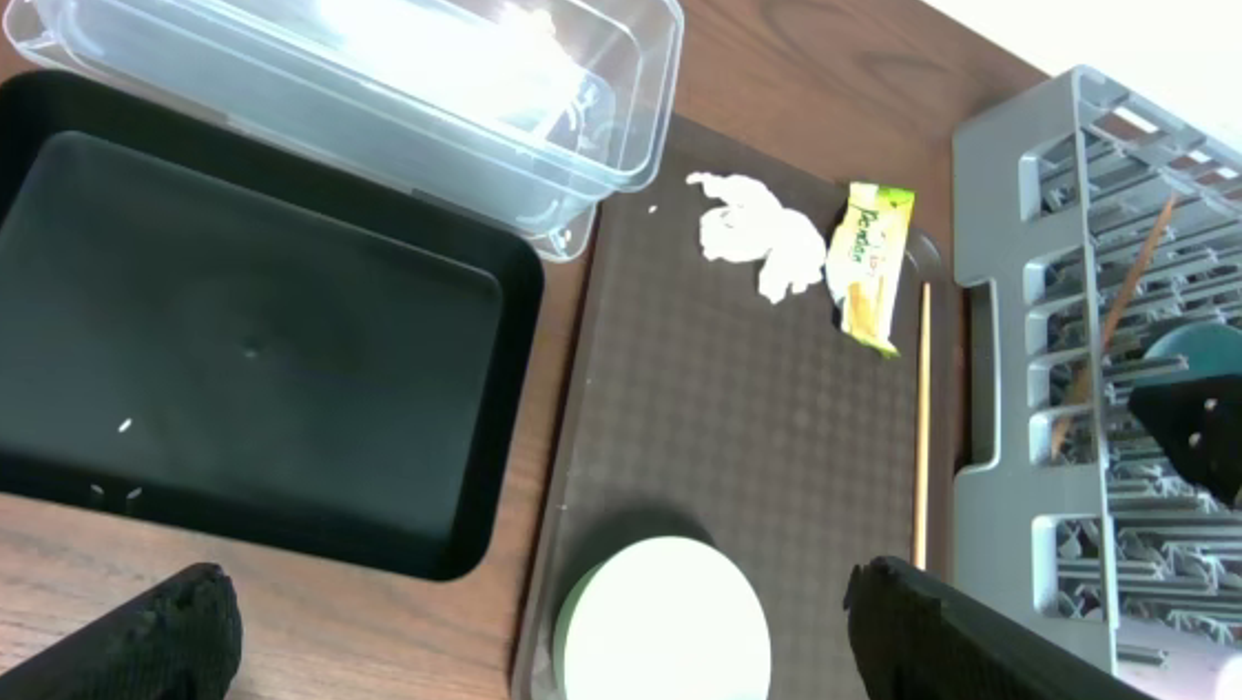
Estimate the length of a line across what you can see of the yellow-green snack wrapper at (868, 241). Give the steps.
True size: about 11.9 cm
Opposite edges: (857, 340), (876, 183)
Apparent size = sqrt((876 - 857)^2 + (340 - 183)^2) = 158 px
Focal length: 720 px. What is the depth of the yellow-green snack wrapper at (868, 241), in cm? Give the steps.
Distance from the camera = focal length * true size / apparent size = 720 * 11.9 / 158 = 54.2 cm
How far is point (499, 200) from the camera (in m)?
0.402
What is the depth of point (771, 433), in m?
0.471
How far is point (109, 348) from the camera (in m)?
0.342
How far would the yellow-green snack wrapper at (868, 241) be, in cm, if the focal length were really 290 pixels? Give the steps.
Distance from the camera = focal length * true size / apparent size = 290 * 11.9 / 158 = 21.8 cm
